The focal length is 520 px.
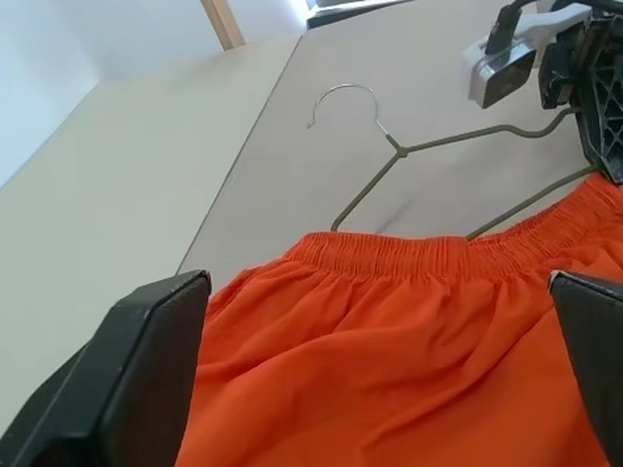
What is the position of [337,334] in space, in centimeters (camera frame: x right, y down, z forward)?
(1.4, 5.7, 28.7)

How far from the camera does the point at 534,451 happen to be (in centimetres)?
21.8

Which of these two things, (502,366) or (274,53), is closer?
(502,366)

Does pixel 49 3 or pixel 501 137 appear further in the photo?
pixel 49 3

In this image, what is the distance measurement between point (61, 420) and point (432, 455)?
0.711 ft

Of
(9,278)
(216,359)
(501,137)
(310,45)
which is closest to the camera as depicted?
(216,359)

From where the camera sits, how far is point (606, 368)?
0.082m

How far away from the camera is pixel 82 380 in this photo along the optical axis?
0.065 metres

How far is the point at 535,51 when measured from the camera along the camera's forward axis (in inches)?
12.56

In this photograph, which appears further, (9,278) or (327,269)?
(9,278)

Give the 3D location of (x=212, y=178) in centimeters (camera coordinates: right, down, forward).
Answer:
(-10.4, -5.8, 55.3)

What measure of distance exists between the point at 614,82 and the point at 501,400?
0.704ft

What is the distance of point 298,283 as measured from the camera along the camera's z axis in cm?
34.3

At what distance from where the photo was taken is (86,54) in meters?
0.917

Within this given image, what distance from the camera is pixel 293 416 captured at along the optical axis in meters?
0.275

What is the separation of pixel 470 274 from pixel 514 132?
182mm

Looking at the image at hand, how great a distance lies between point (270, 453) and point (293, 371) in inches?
1.74

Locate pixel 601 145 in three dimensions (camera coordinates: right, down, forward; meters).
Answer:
(0.179, -0.055, 0.316)

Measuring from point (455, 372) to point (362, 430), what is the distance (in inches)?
2.23

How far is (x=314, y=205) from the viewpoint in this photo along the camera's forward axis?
452mm

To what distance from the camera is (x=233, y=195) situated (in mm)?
513

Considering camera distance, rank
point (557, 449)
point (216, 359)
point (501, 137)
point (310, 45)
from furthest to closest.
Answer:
point (310, 45) > point (501, 137) > point (216, 359) > point (557, 449)

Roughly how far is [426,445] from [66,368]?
214 mm
